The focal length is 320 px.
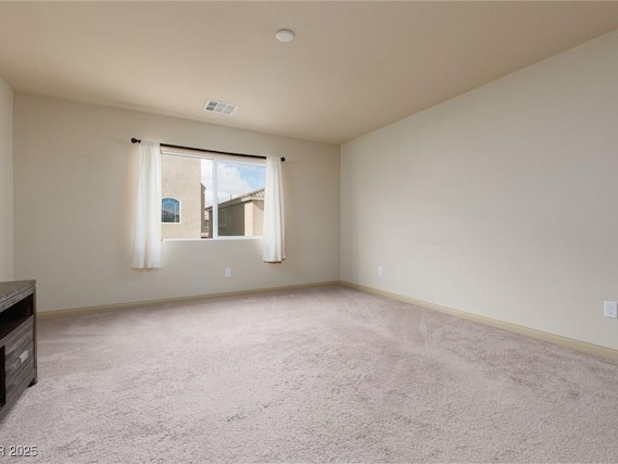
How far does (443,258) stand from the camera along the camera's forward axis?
3.57m

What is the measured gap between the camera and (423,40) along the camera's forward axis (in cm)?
239

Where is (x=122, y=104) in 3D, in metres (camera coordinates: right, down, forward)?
(-2.13, -1.45, 3.76)

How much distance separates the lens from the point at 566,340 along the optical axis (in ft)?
8.19

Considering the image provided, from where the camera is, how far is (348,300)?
13.9 ft

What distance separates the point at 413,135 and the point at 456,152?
2.36 feet

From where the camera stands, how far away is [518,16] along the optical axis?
2.08 metres

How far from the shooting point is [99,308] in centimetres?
378

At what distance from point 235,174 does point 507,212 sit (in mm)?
3533

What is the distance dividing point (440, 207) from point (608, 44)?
1883 mm

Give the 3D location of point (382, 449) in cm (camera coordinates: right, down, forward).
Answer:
(33, 96, 139)

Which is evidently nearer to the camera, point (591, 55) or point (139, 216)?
point (591, 55)

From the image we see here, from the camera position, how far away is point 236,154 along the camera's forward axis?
4.55 m

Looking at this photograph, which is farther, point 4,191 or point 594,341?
point 4,191

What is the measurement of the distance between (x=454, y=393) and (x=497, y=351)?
2.87 feet

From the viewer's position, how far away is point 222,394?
6.21 ft

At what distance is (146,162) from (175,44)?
1.80 meters

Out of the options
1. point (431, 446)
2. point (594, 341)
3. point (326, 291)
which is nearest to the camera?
point (431, 446)

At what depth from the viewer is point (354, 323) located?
10.6 feet

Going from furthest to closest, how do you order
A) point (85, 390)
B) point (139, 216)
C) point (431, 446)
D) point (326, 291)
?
point (326, 291) > point (139, 216) > point (85, 390) > point (431, 446)

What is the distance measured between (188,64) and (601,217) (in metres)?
3.56

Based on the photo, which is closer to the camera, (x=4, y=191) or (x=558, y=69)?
(x=558, y=69)

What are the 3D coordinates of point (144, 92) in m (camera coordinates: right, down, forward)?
(-1.70, -1.45, 3.41)
